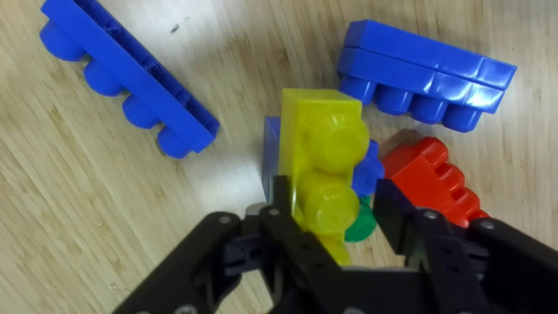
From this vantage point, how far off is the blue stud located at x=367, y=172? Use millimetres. 176
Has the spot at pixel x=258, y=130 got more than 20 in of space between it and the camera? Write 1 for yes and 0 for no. 0
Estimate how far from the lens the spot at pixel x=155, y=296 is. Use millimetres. 81
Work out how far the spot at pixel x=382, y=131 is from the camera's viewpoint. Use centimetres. 27.5
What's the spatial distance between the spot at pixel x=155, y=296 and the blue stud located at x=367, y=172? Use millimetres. 127
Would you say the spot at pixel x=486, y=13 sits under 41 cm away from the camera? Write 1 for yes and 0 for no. 1
